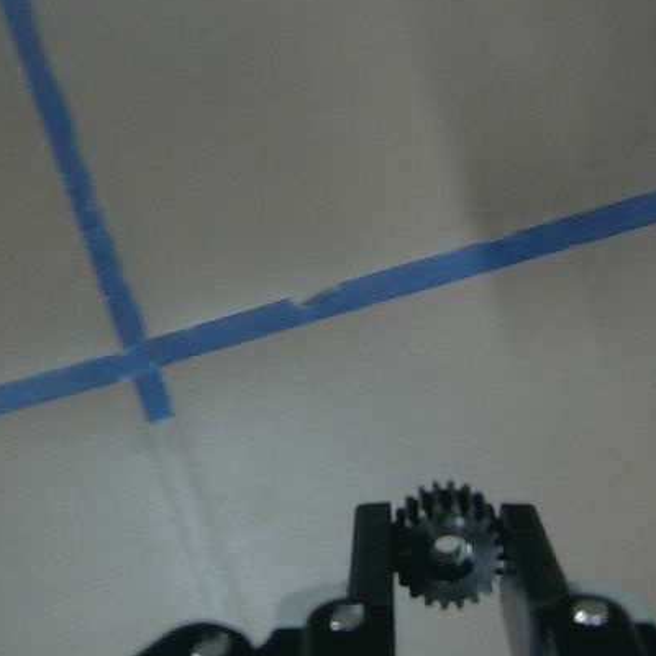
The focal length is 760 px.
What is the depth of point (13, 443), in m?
0.26
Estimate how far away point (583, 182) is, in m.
0.24
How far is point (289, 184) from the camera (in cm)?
24.4
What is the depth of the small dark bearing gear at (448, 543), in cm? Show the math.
Actual size ≈ 2.3 cm
Edge pixels: (448, 482), (448, 604)
Size in pixels = 604 − 482 = 122 px
Depth = focal length × actual size ÷ size in pixels = 760 × 2.3 ÷ 122 = 14.3 cm
